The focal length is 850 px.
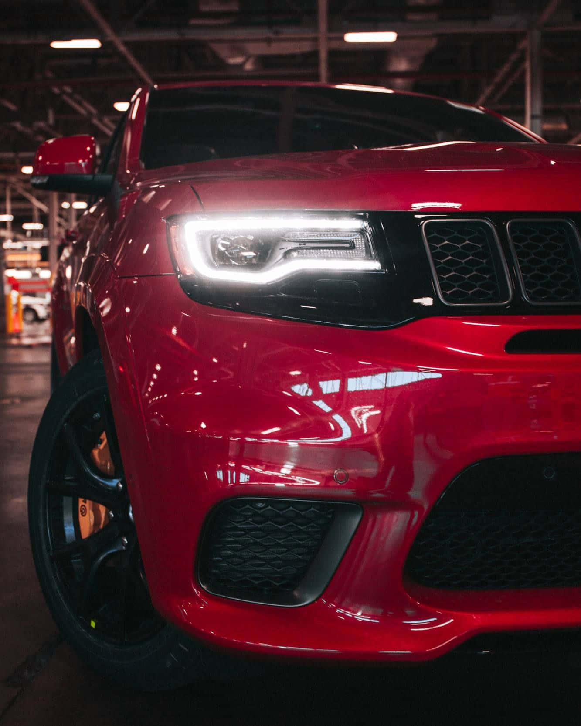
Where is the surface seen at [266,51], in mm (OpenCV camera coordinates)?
(-360, -4688, 12797)

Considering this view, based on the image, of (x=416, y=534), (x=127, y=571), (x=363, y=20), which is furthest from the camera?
(x=363, y=20)

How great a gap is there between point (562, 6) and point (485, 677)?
1241 centimetres

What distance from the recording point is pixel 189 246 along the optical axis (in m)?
1.59

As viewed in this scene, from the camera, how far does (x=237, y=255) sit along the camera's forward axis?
158 centimetres

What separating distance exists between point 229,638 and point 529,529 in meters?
0.57

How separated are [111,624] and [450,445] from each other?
3.11 feet

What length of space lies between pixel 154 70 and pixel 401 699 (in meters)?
16.2

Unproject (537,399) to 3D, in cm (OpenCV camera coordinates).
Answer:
(40, 6, 139)

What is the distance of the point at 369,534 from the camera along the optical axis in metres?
1.43

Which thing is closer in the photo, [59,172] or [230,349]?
[230,349]

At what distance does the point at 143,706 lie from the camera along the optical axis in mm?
1770

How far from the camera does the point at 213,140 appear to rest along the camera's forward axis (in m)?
2.81

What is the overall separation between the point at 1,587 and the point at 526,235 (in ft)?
6.12

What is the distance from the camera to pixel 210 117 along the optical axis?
289cm

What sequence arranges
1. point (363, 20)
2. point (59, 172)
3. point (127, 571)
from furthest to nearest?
point (363, 20)
point (59, 172)
point (127, 571)

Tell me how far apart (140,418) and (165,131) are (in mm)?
1506

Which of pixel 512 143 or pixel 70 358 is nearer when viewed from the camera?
pixel 512 143

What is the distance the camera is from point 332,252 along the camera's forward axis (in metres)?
1.56

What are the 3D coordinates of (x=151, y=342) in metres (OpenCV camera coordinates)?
(-0.25, -0.04, 1.53)

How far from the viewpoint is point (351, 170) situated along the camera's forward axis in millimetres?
1662

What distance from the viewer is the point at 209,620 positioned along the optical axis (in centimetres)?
149
